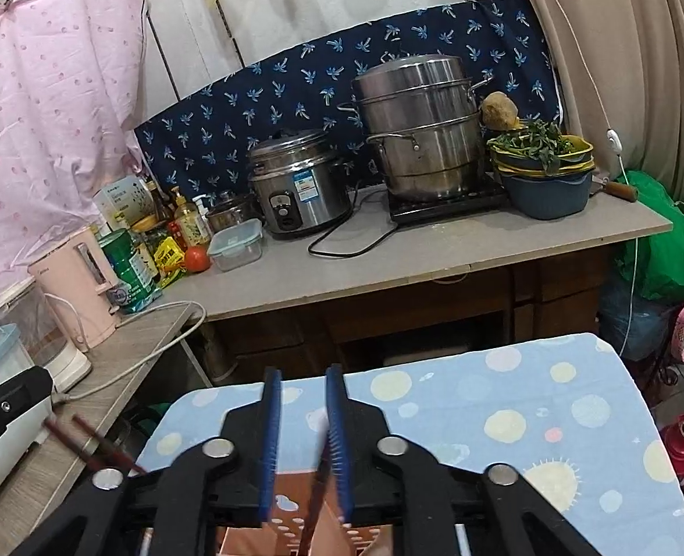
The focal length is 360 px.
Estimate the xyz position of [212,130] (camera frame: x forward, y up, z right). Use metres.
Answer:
(1.108, 0.513, -0.434)

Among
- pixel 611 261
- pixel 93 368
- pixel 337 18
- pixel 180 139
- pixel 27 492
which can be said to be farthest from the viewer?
pixel 180 139

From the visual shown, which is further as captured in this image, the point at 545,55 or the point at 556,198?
the point at 545,55

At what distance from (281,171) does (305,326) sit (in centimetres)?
39.0

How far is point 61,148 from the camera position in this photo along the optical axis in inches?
31.44

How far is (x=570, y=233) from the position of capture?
602 mm

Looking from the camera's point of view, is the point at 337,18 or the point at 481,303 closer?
the point at 481,303

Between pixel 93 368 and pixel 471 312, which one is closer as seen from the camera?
pixel 93 368

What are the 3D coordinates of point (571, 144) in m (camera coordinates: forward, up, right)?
(0.616, 0.282, 0.495)

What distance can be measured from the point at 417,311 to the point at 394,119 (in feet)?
1.381

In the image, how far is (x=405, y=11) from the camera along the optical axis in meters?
0.956

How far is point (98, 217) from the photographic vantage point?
96.7cm

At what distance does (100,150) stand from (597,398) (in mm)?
1369

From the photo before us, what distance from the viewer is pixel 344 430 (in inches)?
3.23

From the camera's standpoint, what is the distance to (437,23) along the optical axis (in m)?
0.874

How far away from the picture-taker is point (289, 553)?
0.849 feet

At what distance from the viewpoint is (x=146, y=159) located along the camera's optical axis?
3.849ft

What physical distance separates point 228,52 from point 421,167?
0.848 metres

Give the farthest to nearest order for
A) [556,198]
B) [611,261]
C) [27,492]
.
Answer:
[611,261], [556,198], [27,492]

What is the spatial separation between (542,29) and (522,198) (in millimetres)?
610

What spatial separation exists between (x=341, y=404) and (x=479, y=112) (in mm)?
836

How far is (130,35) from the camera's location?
932mm

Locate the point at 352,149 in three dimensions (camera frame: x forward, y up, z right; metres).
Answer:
(1.122, 0.416, 0.041)
